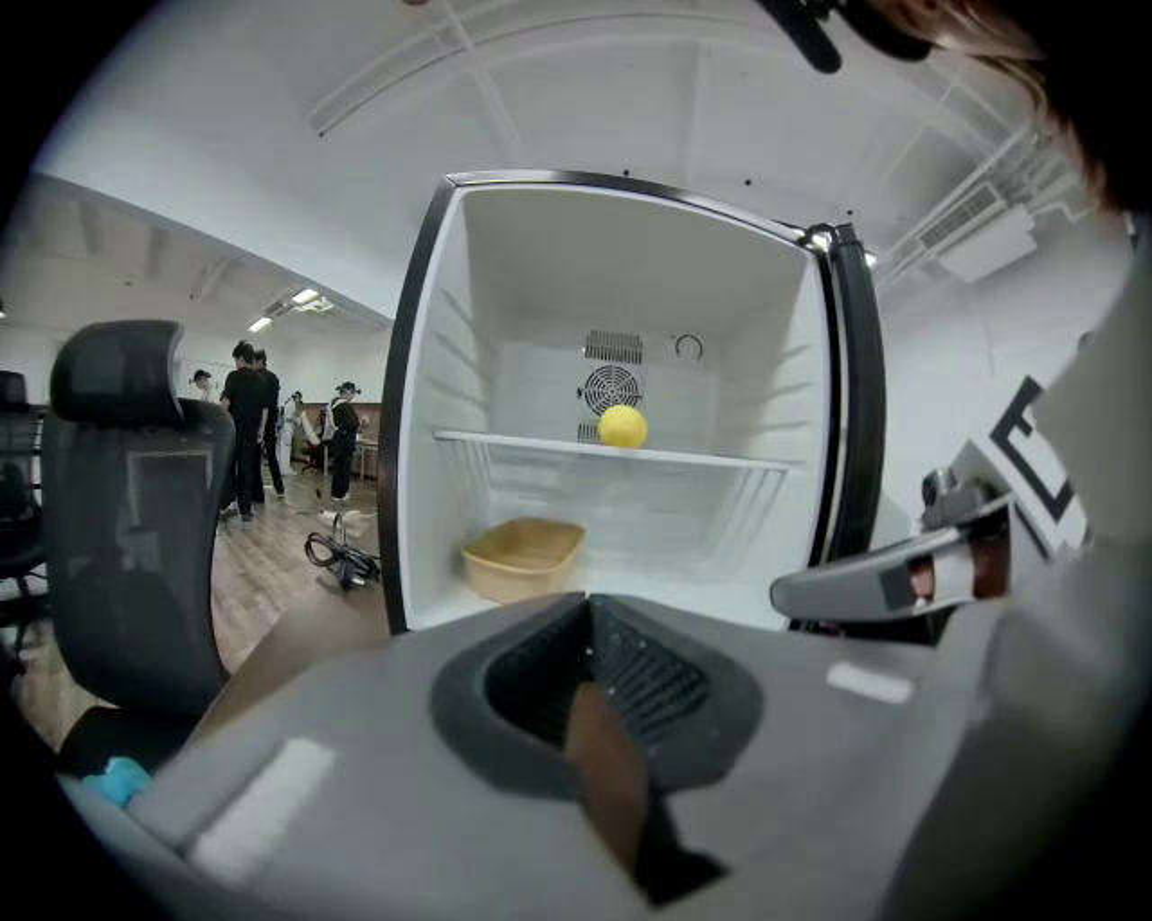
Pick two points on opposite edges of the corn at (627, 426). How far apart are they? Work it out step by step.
Real size ≈ 4.5 cm
Endpoints: (600, 426), (647, 426)
Size in pixels = 647 - 600 = 47 px
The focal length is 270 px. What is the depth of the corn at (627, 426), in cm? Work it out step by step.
Distance from the camera = focal length · real size / size in pixels = 270 · 4.5 / 47 = 25.9 cm
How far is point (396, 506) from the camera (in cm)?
20.0
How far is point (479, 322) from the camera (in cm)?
29.5
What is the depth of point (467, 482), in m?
0.320
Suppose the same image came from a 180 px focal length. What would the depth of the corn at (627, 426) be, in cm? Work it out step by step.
Distance from the camera = focal length · real size / size in pixels = 180 · 4.5 / 47 = 17.2 cm
